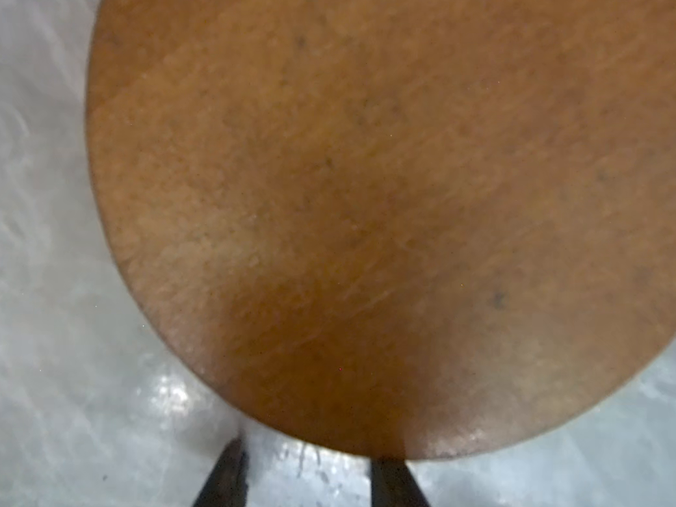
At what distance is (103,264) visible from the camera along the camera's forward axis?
0.088 m

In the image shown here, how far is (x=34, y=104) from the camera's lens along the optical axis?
0.257 feet

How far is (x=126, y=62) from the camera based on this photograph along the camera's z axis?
0.216 feet

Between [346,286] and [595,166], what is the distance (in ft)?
0.146

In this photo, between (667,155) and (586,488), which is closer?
(667,155)

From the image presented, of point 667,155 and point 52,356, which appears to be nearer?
point 667,155

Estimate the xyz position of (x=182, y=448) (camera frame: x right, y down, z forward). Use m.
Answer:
(-0.036, 0.041, 0.100)

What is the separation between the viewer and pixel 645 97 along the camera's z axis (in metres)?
0.070

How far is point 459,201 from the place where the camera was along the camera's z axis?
0.074 m

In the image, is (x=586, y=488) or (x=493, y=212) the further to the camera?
(x=586, y=488)

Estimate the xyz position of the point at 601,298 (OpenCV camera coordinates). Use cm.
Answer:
(4.4, 0.7, 7.8)

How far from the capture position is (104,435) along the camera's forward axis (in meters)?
0.099

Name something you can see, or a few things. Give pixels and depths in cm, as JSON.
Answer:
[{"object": "plain brown disc", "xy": [430, 140], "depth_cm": 7.1}]

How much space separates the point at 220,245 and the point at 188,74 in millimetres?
27

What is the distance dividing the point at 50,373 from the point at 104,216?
0.044 meters

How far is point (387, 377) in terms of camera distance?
8.2 centimetres

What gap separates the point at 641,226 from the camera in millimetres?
75

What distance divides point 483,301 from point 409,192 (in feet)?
0.072
